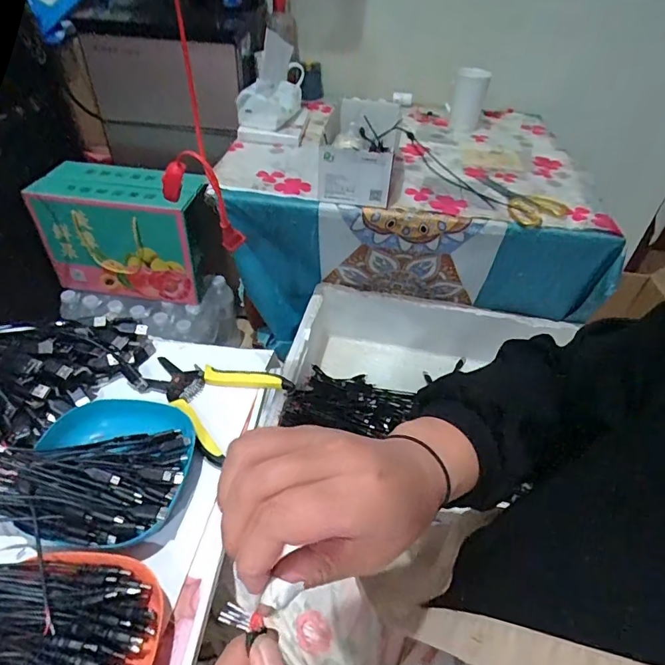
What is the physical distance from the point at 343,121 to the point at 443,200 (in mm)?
245

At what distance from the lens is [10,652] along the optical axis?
0.979ft

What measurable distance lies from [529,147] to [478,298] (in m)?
0.372

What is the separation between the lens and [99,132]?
99.1cm

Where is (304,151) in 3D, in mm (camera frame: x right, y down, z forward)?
(-56, -355, 909)

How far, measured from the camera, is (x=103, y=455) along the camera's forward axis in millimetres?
413

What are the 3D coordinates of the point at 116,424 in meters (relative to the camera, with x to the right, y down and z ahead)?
(-0.210, 0.089, 0.448)

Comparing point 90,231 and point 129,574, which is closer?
point 129,574

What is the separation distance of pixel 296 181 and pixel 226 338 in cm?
46.4

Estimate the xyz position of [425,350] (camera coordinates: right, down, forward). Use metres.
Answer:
(0.206, 0.041, 1.026)

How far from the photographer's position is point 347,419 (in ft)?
2.451

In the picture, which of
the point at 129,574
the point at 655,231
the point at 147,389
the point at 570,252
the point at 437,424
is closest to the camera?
the point at 437,424

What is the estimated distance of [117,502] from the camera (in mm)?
376

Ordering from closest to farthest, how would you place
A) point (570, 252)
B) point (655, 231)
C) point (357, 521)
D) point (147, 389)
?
1. point (357, 521)
2. point (147, 389)
3. point (570, 252)
4. point (655, 231)

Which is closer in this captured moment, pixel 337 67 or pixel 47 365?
pixel 47 365

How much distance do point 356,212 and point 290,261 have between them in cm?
18.2

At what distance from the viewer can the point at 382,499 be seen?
0.679 feet

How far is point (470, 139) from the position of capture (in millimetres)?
1000

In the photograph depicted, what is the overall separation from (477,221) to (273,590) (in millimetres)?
697

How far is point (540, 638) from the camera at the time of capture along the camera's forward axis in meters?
0.214

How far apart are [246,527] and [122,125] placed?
3.276ft

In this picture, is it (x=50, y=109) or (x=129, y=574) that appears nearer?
(x=129, y=574)

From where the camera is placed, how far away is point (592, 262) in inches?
32.03
